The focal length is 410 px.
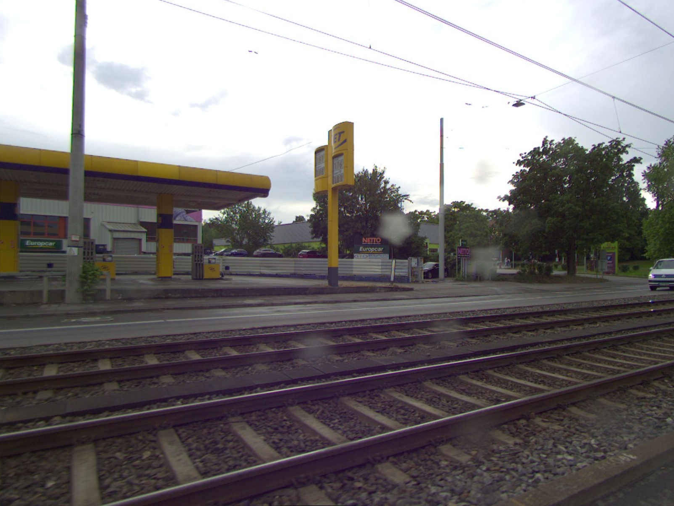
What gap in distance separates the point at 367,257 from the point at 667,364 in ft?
78.2

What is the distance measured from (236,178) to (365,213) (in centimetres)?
3045

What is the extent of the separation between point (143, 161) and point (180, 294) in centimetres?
621

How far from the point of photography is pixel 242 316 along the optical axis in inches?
496

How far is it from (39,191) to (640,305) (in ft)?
94.0

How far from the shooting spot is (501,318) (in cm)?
1186

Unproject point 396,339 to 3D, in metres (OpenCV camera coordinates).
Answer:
(1.08, 1.53, 7.69)

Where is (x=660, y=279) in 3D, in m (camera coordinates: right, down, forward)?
(20.18, 1.58, 26.81)

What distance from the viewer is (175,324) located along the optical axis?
1077cm

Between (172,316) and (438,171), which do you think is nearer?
(172,316)

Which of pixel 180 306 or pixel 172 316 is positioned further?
pixel 180 306

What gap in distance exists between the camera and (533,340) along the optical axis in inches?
333

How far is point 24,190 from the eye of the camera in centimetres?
2158

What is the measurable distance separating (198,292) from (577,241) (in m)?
36.6

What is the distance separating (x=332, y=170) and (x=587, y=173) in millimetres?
23872

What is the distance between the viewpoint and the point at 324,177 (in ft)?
72.1

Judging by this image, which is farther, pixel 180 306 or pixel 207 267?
pixel 207 267

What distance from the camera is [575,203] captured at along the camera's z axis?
33.7 meters

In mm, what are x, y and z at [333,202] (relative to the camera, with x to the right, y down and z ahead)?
(-182, -2523, 21726)

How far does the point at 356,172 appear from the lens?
51.5 metres

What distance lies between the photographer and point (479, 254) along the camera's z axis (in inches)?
1627

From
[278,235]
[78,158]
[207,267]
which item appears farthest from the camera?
[278,235]

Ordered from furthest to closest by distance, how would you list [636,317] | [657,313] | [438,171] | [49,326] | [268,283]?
[438,171] > [268,283] > [657,313] > [636,317] > [49,326]
